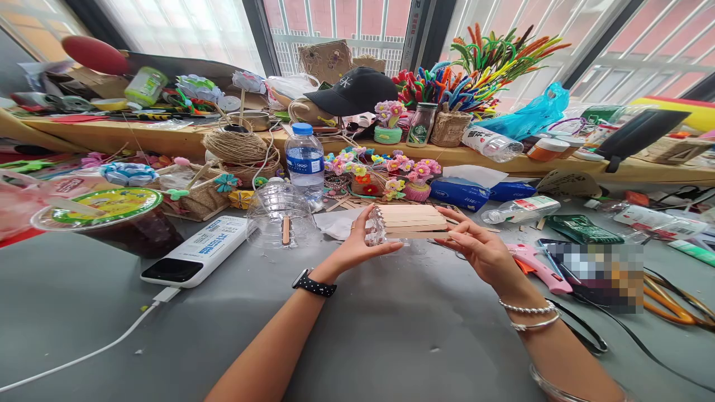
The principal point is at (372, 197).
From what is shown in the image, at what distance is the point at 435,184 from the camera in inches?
18.48

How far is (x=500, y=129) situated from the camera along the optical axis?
1.590 feet

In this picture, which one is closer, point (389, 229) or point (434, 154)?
point (389, 229)

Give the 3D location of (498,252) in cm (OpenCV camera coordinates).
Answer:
(14.4, 8.3, 20.2)

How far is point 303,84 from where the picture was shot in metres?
0.608

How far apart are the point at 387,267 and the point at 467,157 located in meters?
0.400

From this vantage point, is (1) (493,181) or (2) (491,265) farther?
(1) (493,181)

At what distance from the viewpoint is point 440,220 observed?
0.254 metres

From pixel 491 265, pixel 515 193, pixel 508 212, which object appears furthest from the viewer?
pixel 515 193

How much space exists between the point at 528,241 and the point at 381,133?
47.0cm

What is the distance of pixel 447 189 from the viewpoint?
17.85 inches

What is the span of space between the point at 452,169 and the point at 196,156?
0.733 m

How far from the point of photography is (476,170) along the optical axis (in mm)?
426

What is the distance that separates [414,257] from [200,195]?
0.415 metres

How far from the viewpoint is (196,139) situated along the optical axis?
480 millimetres

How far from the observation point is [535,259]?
0.315 meters

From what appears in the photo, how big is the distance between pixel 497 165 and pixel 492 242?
381mm

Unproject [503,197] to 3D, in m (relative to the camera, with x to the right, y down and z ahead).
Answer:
(0.362, -0.002, 0.492)

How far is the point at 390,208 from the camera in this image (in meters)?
0.270

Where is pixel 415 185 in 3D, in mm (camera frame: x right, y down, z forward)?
(108, -41, 448)

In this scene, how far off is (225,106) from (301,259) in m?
0.765

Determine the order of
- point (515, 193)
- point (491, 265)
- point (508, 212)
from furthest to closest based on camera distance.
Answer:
1. point (515, 193)
2. point (508, 212)
3. point (491, 265)
